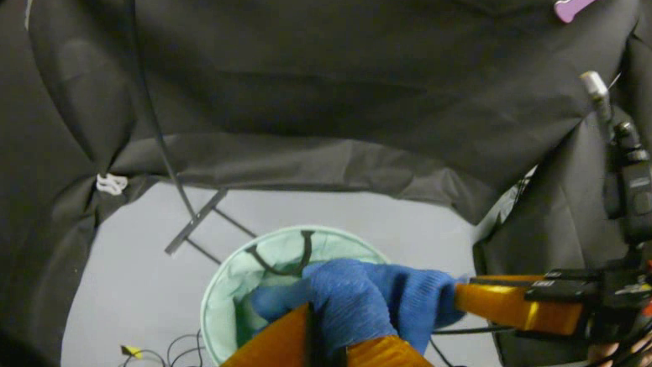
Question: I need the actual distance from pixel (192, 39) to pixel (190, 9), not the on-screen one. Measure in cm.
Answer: 8.1 cm.

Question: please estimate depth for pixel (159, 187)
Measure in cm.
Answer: 85.6 cm.

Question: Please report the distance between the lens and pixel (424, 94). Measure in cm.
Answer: 58.5 cm.

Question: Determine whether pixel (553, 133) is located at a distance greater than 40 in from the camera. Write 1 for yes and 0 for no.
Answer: 0

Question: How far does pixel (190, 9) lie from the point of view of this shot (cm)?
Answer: 36.3 cm.

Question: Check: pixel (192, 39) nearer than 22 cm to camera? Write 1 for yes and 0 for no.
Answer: 0

